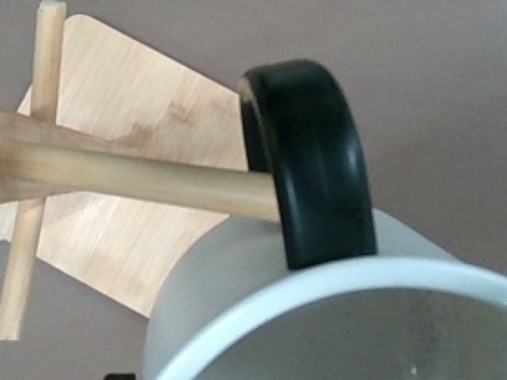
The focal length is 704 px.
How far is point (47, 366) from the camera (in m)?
0.486
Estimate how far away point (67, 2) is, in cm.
48.7
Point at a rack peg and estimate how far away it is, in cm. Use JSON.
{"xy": [124, 174], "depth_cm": 16.4}
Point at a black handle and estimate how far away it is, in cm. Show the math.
Location: (316, 158)
Opposite edges: (263, 171), (362, 151)
Size in pixels = sqrt((362 - 263)^2 + (171 - 151)^2) = 101 px
Physical size ≈ 1.8 cm
Distance from the camera = focal length * physical size / size in pixels = 704 * 1.8 / 101 = 12.5 cm
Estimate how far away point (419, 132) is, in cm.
47.3
